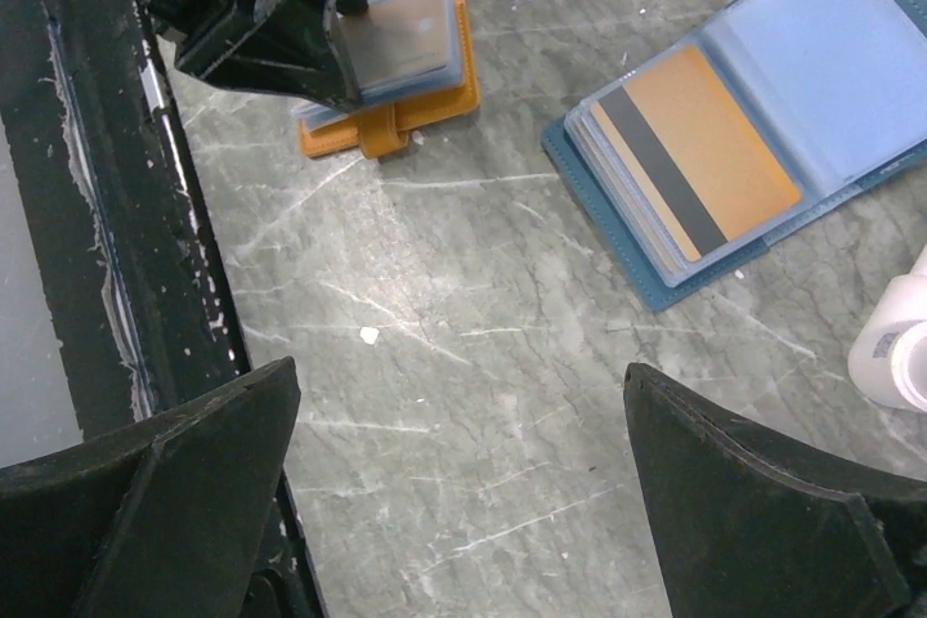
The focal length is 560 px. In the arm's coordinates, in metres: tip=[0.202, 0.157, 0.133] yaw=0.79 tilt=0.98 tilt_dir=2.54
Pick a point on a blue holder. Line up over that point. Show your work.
Blue holder: pixel (747, 142)
Where the gripper would land: (535, 366)
Offset right in the image ≈ 0.095 m
Offset up in the image ≈ 0.097 m
Image right, in the arm's axes = (cos(yaw), sin(yaw)) = (cos(0.79), sin(0.79)) = (0.704, 0.710)
Image up, in the arm's axes = (-sin(yaw), cos(yaw)) = (-0.710, 0.704)
Move = offset right × image right + offset up × image up = 0.095 × (0.704, 0.710) + 0.097 × (-0.710, 0.704) = (-0.002, 0.136) m
Target = tip + move = (0.202, 0.157) + (-0.002, 0.136) = (0.200, 0.293) m
Length of the move = √((-0.002)² + 0.136²) = 0.136 m
Lined up before moving (within 0.02 m)? 0.136 ≥ 0.02, so no
